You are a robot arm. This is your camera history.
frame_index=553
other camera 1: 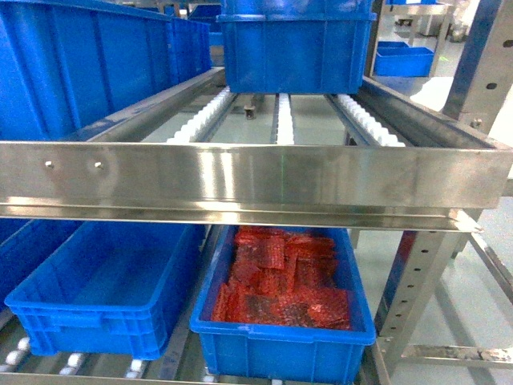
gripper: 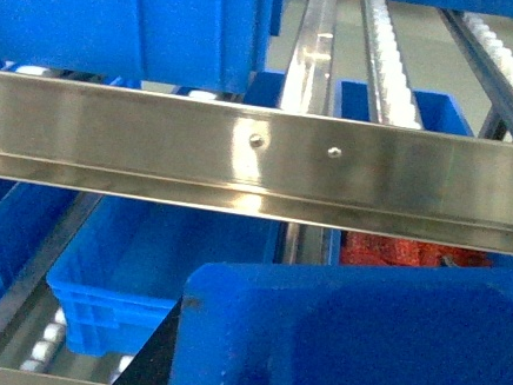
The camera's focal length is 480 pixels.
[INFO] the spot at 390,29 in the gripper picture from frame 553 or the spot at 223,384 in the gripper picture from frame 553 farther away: The spot at 390,29 in the gripper picture from frame 553.
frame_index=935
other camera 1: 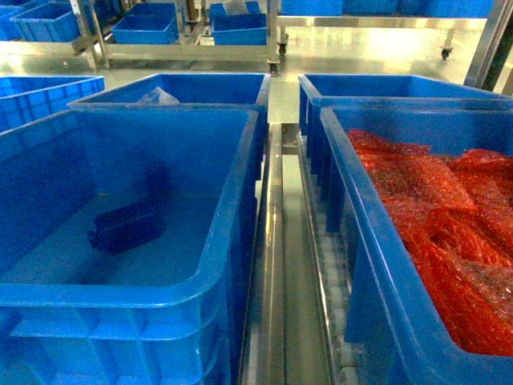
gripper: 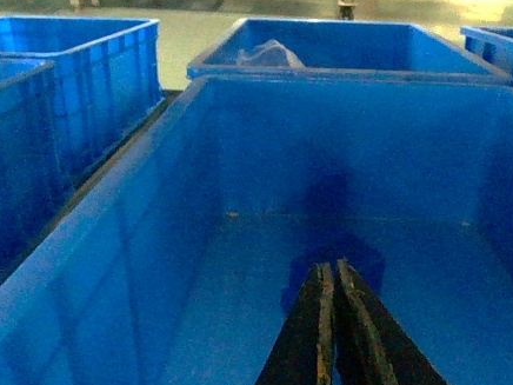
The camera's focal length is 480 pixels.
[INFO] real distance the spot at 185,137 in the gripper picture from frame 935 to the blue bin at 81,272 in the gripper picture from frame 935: 19 centimeters.
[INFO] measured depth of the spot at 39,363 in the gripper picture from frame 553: 79 centimeters.
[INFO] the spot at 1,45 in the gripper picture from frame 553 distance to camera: 41 centimeters.
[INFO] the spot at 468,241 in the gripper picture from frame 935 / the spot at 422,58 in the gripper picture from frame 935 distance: 42 centimeters.
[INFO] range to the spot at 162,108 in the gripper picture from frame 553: 34 centimeters.
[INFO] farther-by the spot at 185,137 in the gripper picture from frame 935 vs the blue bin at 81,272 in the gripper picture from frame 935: 17 centimeters.
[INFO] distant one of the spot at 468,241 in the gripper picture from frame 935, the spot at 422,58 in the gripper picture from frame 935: The spot at 422,58 in the gripper picture from frame 935.
